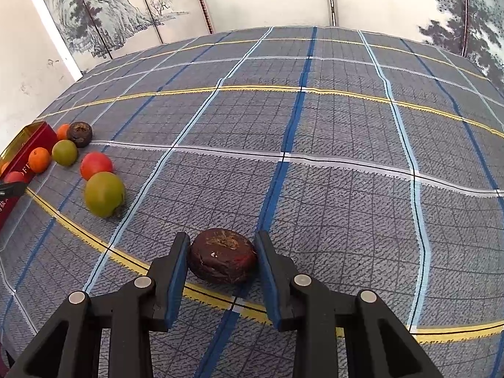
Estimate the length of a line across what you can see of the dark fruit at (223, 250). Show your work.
True size: about 2.6 cm
Opposite edges: (218, 283), (227, 229)
Apparent size = sqrt((227 - 218)^2 + (283 - 229)^2) = 55 px
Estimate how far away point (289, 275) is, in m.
0.08
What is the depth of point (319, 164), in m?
0.15
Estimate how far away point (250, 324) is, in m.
0.10
